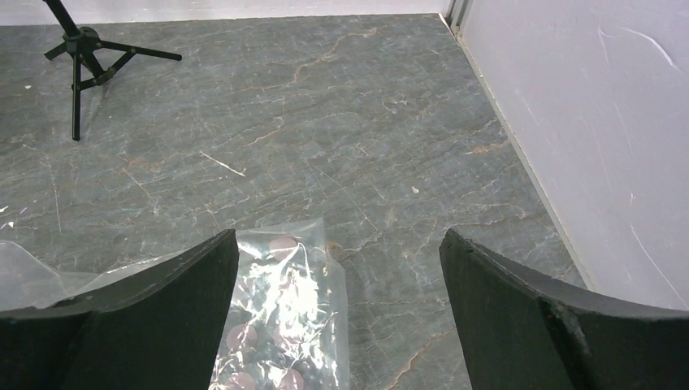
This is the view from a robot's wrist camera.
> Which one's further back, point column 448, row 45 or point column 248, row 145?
point column 448, row 45
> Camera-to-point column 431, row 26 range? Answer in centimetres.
60.4
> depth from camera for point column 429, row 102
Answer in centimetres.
49.7
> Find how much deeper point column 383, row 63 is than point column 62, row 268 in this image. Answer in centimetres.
19.9
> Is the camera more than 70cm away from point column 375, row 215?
no
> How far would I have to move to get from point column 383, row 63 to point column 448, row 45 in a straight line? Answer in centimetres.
12.5
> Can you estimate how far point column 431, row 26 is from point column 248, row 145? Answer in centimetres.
39.4
